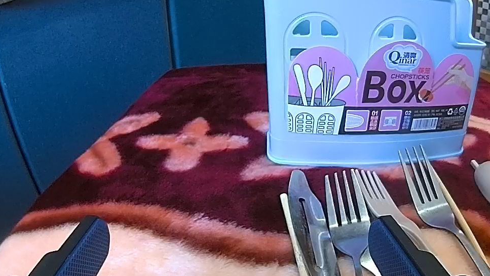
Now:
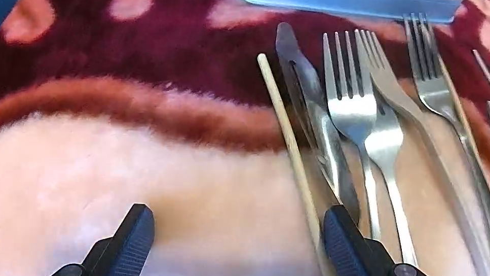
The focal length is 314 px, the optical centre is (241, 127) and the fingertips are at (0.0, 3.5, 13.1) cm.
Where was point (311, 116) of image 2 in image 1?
[312, 238]
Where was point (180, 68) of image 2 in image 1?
[212, 205]
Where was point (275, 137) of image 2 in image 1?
[282, 255]
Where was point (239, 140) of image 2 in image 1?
[251, 256]
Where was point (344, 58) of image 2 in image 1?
[342, 190]
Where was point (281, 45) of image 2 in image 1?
[293, 186]
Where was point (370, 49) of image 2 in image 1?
[368, 184]
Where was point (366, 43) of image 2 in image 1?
[364, 179]
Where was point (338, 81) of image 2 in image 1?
[338, 209]
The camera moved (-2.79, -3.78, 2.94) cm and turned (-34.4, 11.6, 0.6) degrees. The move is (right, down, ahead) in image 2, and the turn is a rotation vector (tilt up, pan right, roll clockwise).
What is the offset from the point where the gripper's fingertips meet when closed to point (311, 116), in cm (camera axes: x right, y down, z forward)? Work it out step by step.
Same point in image 1: (312, 238)
Lens distortion: too large to triangulate
Depth ≈ 14.3 cm
Right of the camera = (x - centre x) × depth / focal length = (311 - 241) × 14.3 / 314 = 3.2 cm
Down from the camera = (y - centre y) × depth / focal length = (116 - 127) × 14.3 / 314 = -0.5 cm
Offset = (right, down, depth) - fingertips = (3.2, -0.5, 14.3) - (0.0, 3.5, 13.1) = (3.2, -4.0, 1.2) cm
Between the fingers? no
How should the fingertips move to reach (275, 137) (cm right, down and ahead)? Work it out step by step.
Same point in image 1: (282, 255)
Lens distortion: too large to triangulate
Depth ≈ 14.1 cm
Right of the camera = (x - centre x) × depth / focal length = (275 - 241) × 14.1 / 314 = 1.5 cm
Down from the camera = (y - centre y) × depth / focal length = (137 - 127) × 14.1 / 314 = 0.4 cm
Offset = (right, down, depth) - fingertips = (1.5, 0.4, 14.1) - (0.0, 3.5, 13.1) = (1.5, -3.1, 1.0) cm
Between the fingers? no
